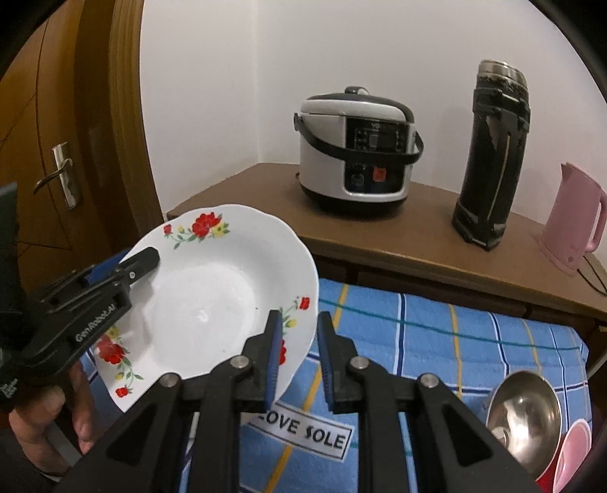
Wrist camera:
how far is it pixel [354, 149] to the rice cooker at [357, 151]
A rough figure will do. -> approx. 5 millimetres
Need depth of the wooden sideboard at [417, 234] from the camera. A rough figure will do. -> approx. 335 millimetres
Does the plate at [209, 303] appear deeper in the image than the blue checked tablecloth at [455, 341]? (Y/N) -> N
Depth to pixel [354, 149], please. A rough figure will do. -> approx. 296 millimetres
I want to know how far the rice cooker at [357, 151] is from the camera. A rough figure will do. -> approx. 294 millimetres
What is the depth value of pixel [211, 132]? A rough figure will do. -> approx. 459 millimetres
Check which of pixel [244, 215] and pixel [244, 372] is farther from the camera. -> pixel [244, 215]
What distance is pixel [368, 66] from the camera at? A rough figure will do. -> approx. 429 millimetres
